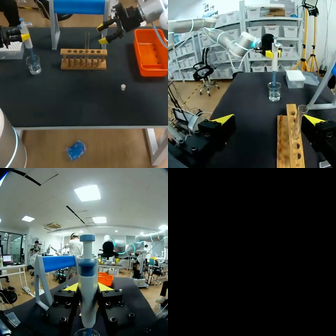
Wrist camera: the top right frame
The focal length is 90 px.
The photo places point <248, 17> at a depth of 1.48 meters.
The distance between the camera and point <327, 24> comes out to 1.38 meters.
Of point <299, 31> and point <229, 72>, the more remote from the camera is point <229, 72>.
Of the pair point <250, 68> and point <330, 103>, the one farther out is point <250, 68>.
